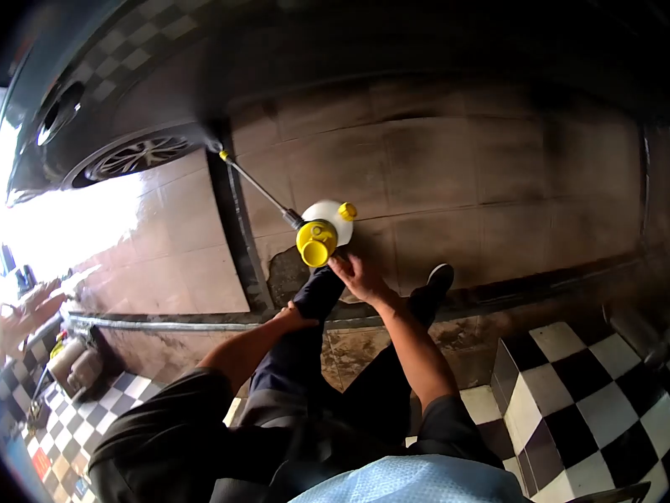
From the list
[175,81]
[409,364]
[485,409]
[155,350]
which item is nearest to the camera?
[409,364]

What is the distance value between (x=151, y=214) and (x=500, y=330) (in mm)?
2027

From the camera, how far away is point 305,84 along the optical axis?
908mm

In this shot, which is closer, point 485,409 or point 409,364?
point 409,364

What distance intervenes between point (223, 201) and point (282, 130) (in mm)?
416

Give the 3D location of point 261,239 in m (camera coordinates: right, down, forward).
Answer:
(-0.332, -0.052, 1.138)

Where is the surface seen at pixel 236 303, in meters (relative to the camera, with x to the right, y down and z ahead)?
(-0.511, 0.265, 1.247)

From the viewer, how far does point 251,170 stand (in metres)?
1.053

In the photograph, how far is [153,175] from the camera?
1.098 meters

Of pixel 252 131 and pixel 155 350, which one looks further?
pixel 155 350

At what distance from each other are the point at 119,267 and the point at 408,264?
1.928 meters

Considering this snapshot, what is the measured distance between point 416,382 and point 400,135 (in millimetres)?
900

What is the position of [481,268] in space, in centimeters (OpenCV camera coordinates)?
(69.9, 8.0, 109.3)

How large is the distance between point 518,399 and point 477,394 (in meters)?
0.525

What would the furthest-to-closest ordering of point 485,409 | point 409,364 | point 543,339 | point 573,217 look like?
point 485,409
point 543,339
point 573,217
point 409,364

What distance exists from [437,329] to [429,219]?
54.6 centimetres

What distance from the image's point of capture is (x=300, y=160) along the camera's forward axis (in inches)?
40.04

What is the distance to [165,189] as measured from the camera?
1114 millimetres

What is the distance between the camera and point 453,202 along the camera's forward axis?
3.208 feet

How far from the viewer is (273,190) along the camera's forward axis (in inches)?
41.69

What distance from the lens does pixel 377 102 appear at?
0.903 metres

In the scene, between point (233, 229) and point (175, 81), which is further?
point (233, 229)

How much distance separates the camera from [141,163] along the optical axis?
0.864 meters
